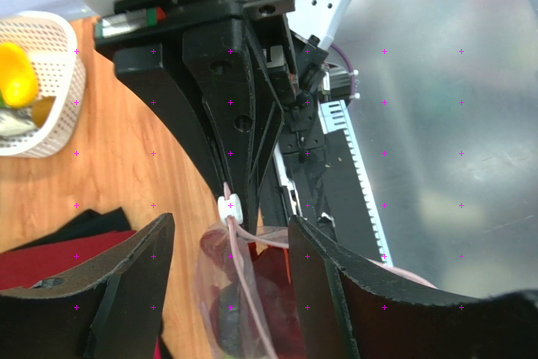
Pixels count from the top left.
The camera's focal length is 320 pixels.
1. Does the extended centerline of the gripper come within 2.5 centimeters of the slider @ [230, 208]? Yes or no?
yes
